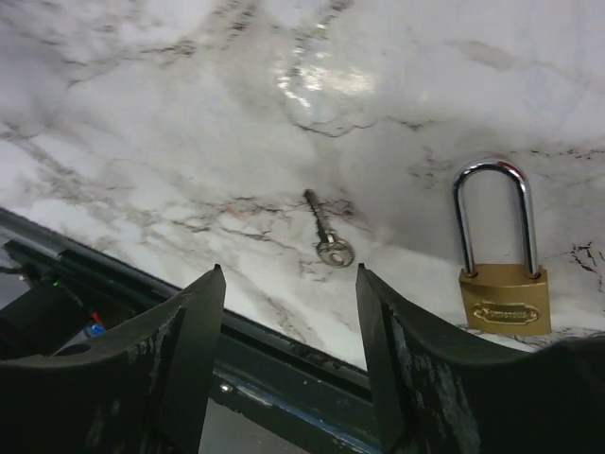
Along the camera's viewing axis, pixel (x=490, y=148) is 12.1 cm out.
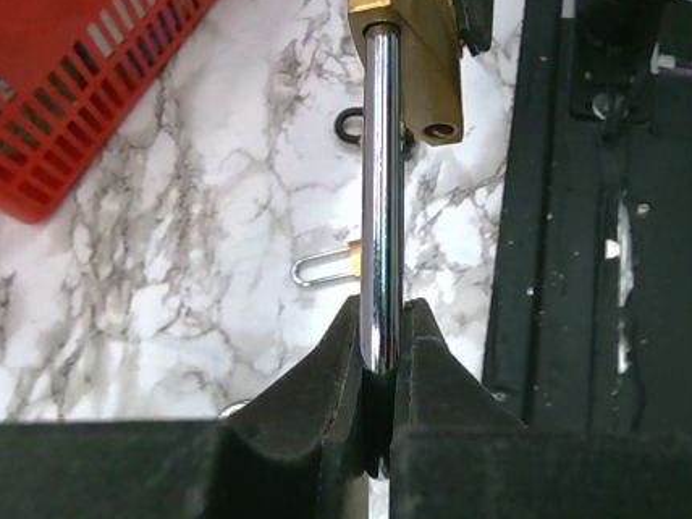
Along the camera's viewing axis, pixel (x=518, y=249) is 49.7 cm out.
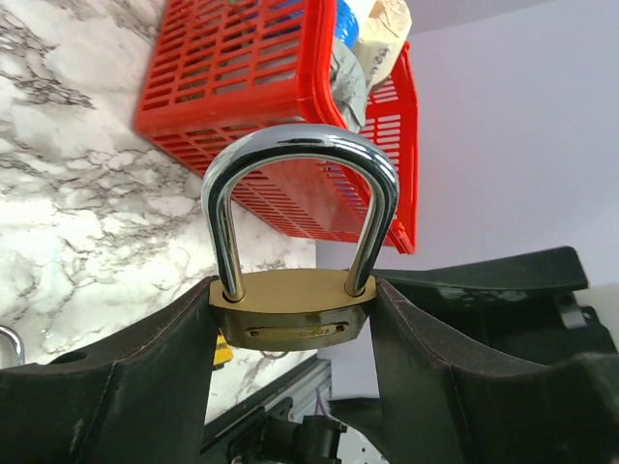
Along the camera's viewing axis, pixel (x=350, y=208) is 49.5 cm out.
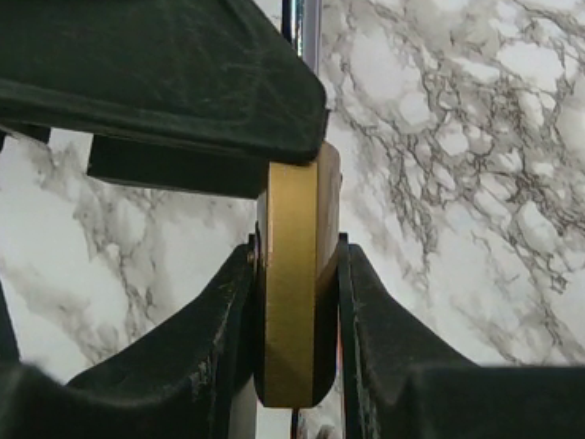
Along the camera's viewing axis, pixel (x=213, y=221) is 48.5 cm out.
